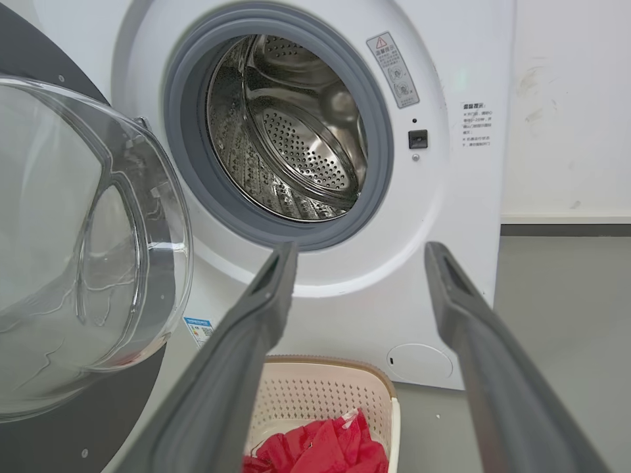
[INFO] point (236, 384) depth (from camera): 7.1 cm
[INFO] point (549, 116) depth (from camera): 77.7 cm
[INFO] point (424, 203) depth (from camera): 42.0 cm
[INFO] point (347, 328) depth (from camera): 57.2 cm
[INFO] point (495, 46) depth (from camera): 29.3 cm
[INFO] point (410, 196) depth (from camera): 42.3 cm
